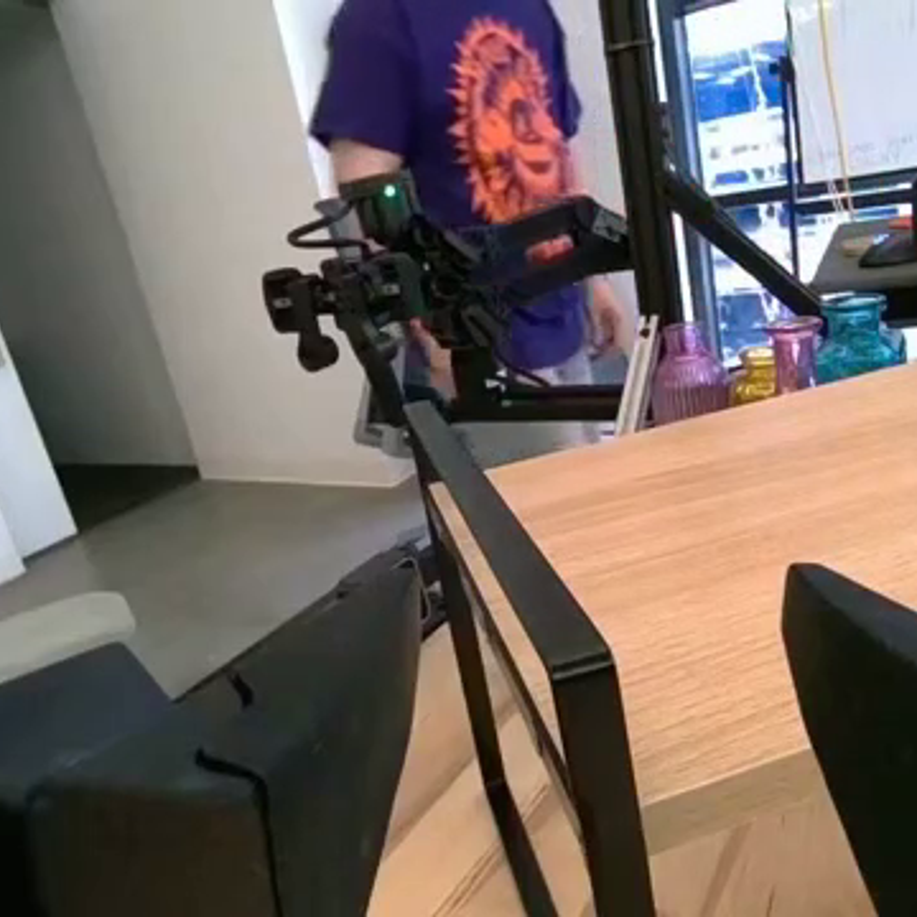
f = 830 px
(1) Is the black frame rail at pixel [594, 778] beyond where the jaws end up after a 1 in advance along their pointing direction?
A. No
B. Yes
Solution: A. No
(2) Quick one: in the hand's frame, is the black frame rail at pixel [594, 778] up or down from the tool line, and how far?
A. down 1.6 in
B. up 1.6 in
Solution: A. down 1.6 in
